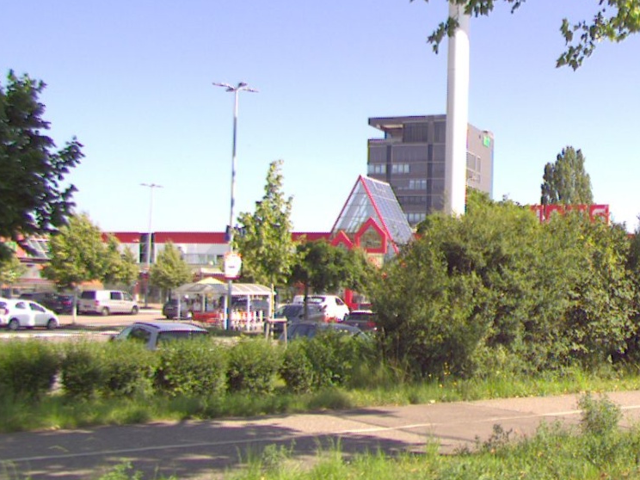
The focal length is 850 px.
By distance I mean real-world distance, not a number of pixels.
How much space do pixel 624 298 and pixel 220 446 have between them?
10.2 meters

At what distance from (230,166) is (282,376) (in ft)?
92.5

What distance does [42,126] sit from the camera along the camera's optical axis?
1348 centimetres

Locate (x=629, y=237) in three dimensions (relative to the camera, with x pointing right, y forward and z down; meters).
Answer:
(6.40, 16.99, -0.08)

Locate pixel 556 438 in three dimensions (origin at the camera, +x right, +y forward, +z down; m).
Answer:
(2.37, 8.23, 1.91)

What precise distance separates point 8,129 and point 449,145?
27.5 m

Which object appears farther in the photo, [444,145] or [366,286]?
[444,145]

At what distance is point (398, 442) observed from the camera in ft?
28.4

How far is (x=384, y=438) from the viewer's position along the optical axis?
29.4 feet

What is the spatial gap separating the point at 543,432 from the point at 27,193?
263 inches

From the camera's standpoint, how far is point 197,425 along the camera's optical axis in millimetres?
10137

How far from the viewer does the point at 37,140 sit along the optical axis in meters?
13.3

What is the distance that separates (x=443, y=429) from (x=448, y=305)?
4509 millimetres

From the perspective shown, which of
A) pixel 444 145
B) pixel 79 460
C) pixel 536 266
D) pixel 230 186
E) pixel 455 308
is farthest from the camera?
pixel 230 186

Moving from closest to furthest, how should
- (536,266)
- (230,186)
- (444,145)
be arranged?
(536,266) < (444,145) < (230,186)

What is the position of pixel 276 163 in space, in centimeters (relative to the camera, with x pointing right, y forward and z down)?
(-95, 2152, -175)

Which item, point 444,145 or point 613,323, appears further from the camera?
point 444,145

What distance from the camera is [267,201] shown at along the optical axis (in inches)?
831

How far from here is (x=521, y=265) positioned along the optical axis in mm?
14245

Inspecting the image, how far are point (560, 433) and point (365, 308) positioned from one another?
643 centimetres

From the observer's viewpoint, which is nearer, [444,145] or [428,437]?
[428,437]

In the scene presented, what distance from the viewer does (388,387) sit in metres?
12.5

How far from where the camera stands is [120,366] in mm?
16517
